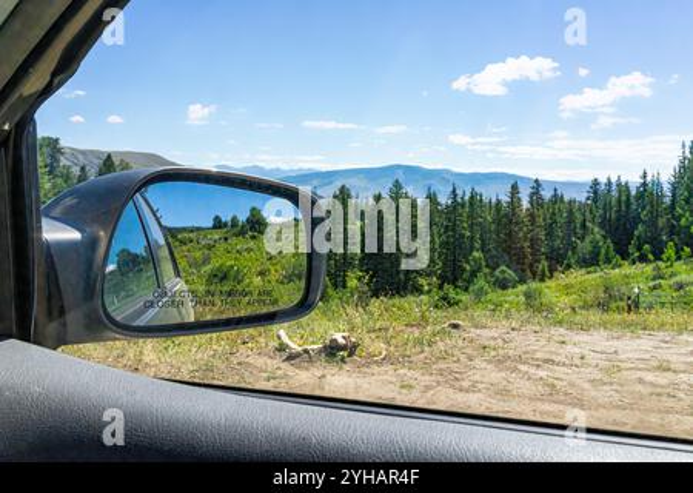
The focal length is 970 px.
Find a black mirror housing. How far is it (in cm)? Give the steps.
Location: (91, 248)
Endpoints: (48, 270), (313, 230)
Apparent size = sqrt((313 - 48)^2 + (270 - 230)^2) = 268 px
True size: about 21.9 cm
Distance = focal length * true size / apparent size = 970 * 21.9 / 268 = 79.3 cm
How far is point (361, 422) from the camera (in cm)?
74.3
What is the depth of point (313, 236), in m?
0.936
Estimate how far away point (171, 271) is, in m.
1.013
